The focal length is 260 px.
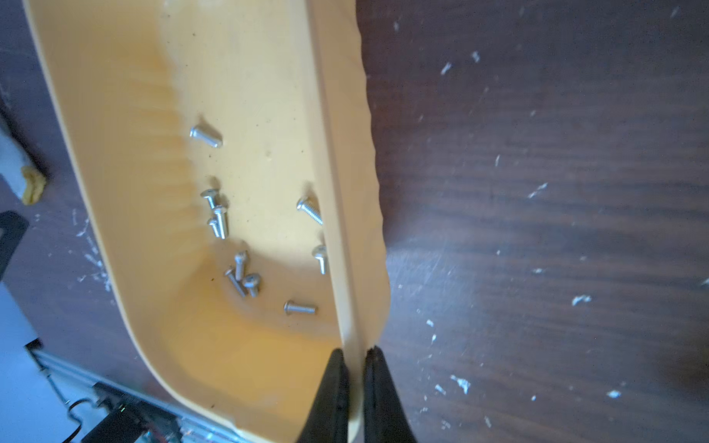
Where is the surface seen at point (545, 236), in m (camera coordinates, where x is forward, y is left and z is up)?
(0.150, -0.109, -0.008)

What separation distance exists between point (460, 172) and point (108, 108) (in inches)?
7.67

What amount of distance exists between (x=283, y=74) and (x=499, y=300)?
18.7 cm

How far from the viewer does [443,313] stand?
189 millimetres

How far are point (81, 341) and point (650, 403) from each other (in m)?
0.682

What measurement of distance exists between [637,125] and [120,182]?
26.2 cm

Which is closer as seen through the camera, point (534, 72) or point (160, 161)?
point (534, 72)

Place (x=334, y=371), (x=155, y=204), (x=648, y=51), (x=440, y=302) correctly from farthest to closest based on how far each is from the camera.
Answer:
(x=440, y=302) → (x=155, y=204) → (x=648, y=51) → (x=334, y=371)

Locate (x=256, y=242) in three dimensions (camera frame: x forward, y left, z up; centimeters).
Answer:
(18.1, 6.9, -1.4)

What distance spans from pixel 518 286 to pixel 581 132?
3.46 inches

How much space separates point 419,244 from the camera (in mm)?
175

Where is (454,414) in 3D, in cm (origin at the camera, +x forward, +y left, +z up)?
(22.3, -8.5, -15.4)

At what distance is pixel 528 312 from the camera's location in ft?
0.559

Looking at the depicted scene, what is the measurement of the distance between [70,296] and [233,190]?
1.309ft

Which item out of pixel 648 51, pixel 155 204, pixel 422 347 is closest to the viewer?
pixel 648 51

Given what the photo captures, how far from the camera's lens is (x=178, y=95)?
0.553ft

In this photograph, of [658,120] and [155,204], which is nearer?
[658,120]

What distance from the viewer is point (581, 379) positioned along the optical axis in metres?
0.177

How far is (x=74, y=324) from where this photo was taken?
1.301 ft

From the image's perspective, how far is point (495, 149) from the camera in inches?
5.59

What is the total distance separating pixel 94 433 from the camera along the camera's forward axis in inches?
16.15

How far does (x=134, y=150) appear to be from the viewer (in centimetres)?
14.7

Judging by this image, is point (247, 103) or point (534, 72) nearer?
point (534, 72)
